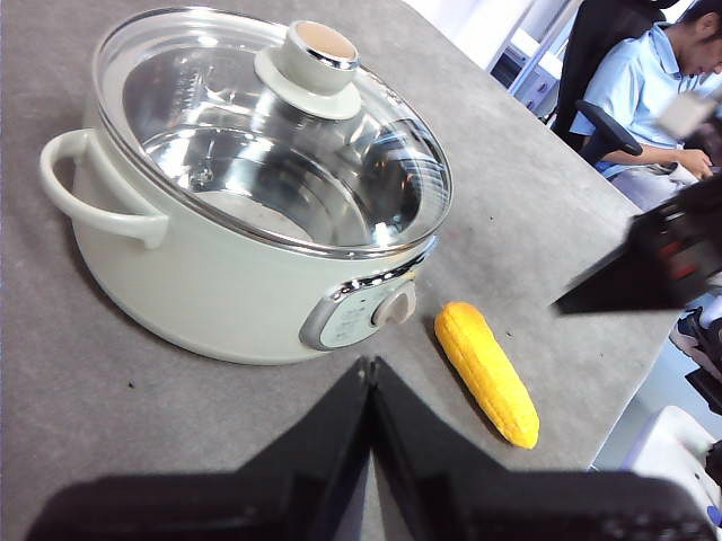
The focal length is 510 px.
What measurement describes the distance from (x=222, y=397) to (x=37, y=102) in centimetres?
31.2

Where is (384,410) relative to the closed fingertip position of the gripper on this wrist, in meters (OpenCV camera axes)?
(0.003, 0.000, -0.034)

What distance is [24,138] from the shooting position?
0.411 meters

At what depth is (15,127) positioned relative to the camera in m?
0.414

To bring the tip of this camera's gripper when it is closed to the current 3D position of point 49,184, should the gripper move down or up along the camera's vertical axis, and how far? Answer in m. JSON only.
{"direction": "up", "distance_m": 0.068}

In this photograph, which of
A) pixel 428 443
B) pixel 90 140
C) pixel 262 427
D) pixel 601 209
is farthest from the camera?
pixel 601 209

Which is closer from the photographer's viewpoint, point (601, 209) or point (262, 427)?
point (262, 427)

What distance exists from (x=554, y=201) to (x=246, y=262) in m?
0.601

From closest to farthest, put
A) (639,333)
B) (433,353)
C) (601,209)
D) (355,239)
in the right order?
1. (355,239)
2. (433,353)
3. (639,333)
4. (601,209)

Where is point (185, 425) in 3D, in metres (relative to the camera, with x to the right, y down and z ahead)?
(-0.115, 0.097, 0.323)

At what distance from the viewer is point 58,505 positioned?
0.177ft

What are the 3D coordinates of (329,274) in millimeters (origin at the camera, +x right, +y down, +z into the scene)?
(-22, 2, 286)

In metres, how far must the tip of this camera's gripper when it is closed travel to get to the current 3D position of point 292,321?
0.184

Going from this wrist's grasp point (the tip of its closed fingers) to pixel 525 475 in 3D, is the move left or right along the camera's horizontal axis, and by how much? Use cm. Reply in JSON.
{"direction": "right", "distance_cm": 1.7}

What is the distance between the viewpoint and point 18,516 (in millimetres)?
258

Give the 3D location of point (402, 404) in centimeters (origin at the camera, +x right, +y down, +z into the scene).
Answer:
(0.6, 2.6, 10.2)

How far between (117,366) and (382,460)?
27.9 cm

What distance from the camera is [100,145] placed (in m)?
0.274

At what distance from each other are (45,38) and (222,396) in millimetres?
408

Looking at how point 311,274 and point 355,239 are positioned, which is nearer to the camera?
point 311,274

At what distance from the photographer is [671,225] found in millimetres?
296

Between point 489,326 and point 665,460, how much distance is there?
0.730 ft

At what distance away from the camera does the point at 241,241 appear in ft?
0.855

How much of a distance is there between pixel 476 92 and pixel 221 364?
71.6 cm

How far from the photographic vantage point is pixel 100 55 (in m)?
0.290

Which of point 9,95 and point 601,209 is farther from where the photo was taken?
point 601,209

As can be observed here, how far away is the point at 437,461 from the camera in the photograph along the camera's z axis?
0.081 m
